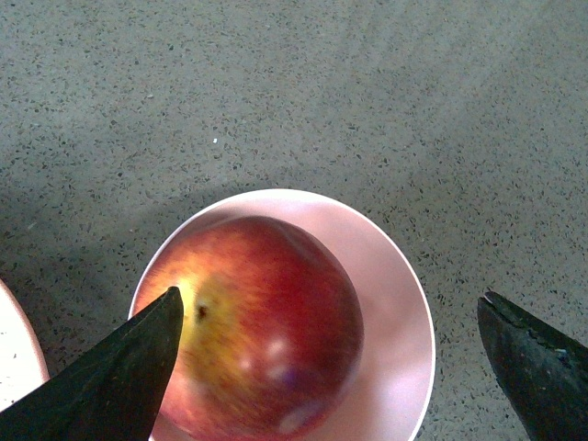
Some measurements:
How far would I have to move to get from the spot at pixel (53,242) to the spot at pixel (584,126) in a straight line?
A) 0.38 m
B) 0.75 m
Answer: A) 0.38 m
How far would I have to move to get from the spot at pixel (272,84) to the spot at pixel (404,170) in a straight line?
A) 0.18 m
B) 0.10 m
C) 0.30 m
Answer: B) 0.10 m
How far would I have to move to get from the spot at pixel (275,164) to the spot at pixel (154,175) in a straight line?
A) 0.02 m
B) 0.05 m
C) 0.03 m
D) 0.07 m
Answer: D) 0.07 m
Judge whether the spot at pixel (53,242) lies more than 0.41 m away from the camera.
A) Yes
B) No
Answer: B) No
